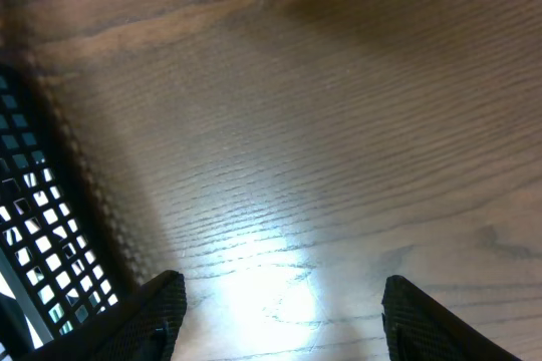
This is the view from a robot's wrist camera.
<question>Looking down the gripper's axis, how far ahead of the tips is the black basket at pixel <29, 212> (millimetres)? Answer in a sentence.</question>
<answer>The along-axis distance from the fingertips to the black basket at pixel <29, 212> works out to 87 millimetres.</answer>
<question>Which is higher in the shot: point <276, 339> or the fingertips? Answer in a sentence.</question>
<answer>The fingertips are higher in the shot.</answer>
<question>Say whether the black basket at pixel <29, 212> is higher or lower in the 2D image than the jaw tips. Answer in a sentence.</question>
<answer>In the 2D image, the black basket at pixel <29, 212> appears higher than the jaw tips.</answer>
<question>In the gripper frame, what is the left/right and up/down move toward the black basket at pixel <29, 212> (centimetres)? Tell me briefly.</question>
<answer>Move 14.5 centimetres left and 2.3 centimetres down.</answer>
